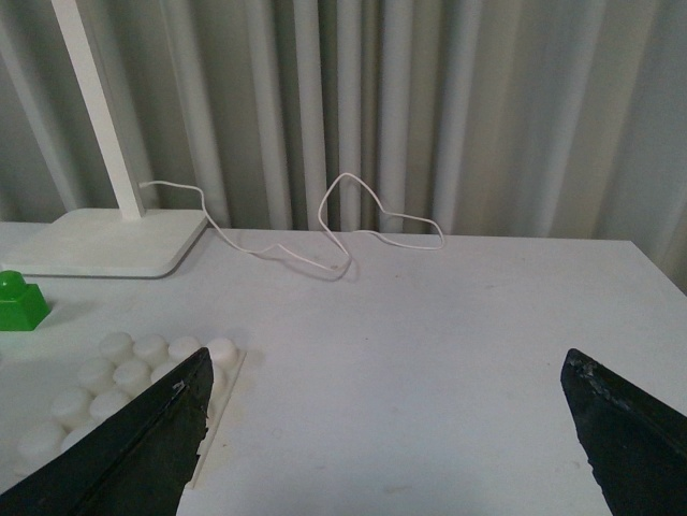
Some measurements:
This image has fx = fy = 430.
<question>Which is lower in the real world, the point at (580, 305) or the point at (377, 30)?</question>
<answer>It's the point at (580, 305).</answer>
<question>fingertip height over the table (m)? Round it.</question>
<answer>I'd estimate 0.20 meters.</answer>
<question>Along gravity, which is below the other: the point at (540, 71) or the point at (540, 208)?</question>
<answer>The point at (540, 208) is lower.</answer>
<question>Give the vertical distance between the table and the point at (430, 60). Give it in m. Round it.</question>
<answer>Its height is 0.21 meters.</answer>
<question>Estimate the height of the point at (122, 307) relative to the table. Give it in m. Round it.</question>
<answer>It's 0.00 meters up.</answer>
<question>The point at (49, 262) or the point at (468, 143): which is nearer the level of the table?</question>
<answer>The point at (49, 262) is lower.</answer>
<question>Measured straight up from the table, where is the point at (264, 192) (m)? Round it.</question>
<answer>Its height is 0.03 meters.</answer>
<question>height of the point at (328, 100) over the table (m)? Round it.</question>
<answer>Its height is 0.17 meters.</answer>
